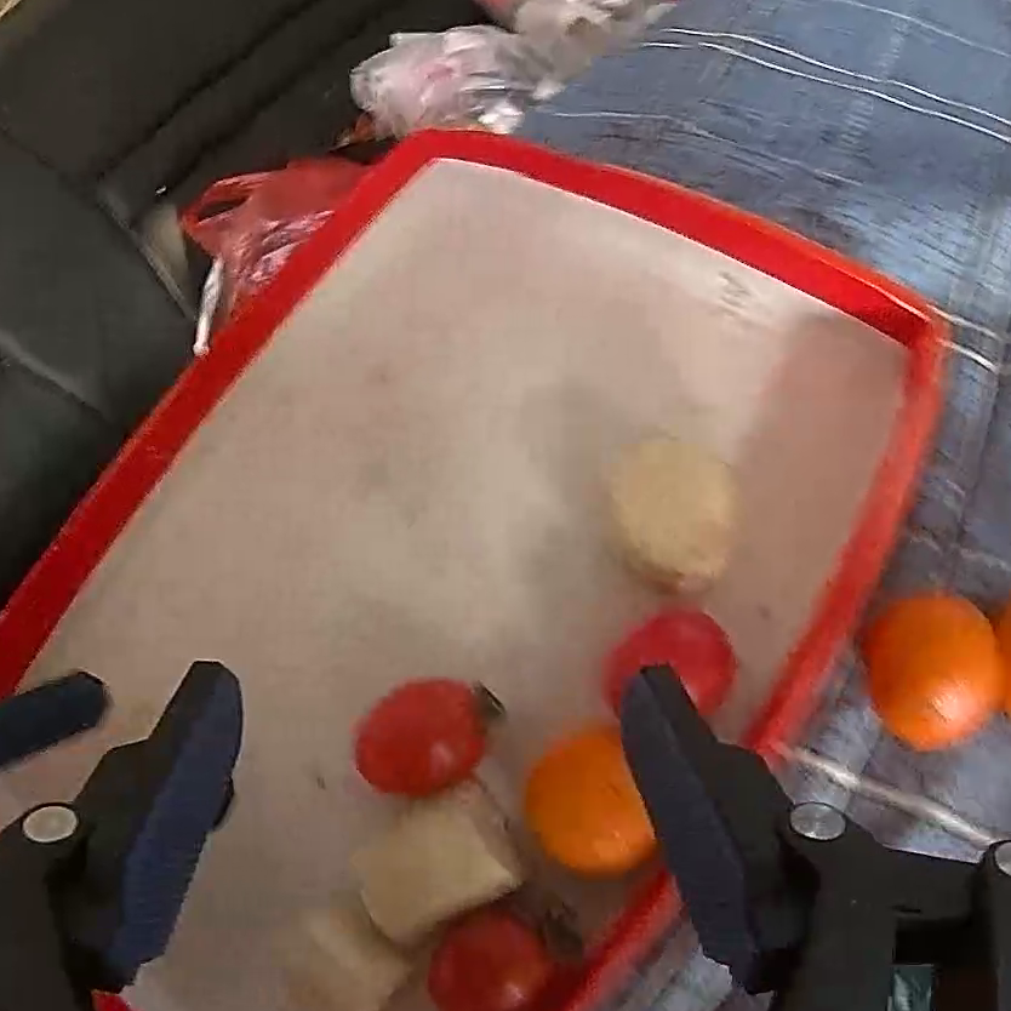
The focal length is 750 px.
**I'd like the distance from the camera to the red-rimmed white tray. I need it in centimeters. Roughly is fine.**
23 centimetres

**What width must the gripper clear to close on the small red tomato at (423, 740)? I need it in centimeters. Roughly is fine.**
3 centimetres

